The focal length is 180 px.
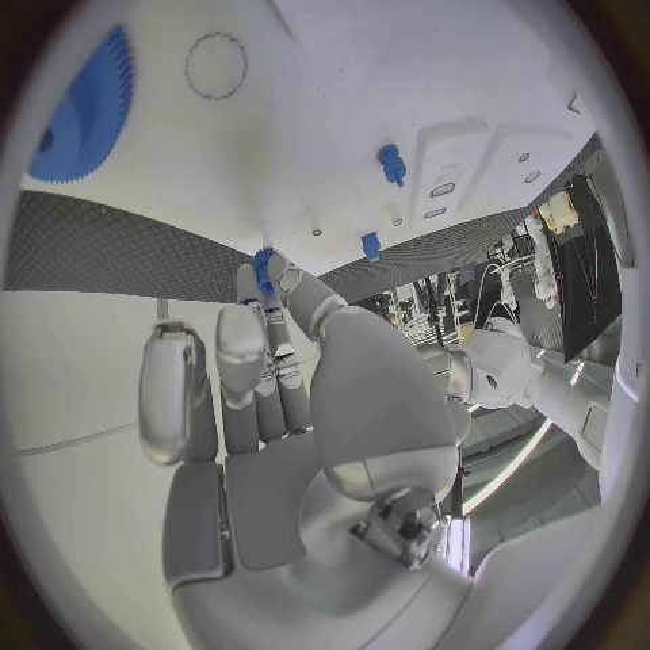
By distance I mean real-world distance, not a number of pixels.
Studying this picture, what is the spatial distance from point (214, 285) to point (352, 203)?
200 millimetres

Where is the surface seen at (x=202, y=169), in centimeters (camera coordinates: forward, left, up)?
(7.6, 6.6, 7.0)

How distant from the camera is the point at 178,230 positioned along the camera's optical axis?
113 millimetres

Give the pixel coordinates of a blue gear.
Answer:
[85, 107]

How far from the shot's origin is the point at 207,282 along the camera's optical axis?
8.50 inches

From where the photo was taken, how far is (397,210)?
0.158 metres

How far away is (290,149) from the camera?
8.5 centimetres

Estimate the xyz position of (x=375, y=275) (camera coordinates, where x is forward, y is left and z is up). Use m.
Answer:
(0.398, -0.129, 0.092)

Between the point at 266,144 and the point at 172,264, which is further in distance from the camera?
the point at 172,264

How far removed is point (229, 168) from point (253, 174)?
1.5 centimetres

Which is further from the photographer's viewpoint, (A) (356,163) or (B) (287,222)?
(B) (287,222)

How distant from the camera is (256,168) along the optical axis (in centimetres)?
9.0

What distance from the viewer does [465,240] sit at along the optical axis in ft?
0.929

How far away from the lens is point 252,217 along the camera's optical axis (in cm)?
13.1

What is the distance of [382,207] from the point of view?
0.515ft

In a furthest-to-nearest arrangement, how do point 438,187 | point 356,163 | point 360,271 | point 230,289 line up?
1. point 360,271
2. point 230,289
3. point 438,187
4. point 356,163

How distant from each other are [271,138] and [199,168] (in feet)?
0.139

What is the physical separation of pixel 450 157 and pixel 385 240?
0.138 meters
